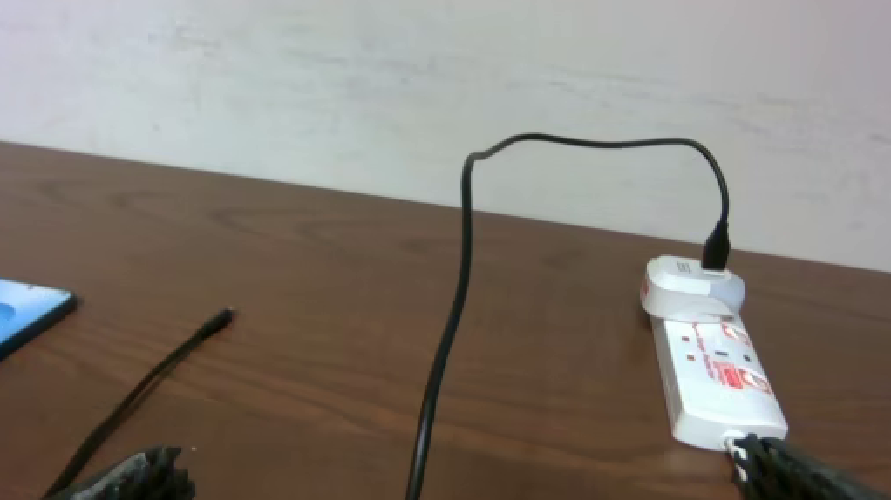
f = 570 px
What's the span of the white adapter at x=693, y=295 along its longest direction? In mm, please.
70 millimetres or so.
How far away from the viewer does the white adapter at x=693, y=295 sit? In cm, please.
That's 40.3 centimetres.
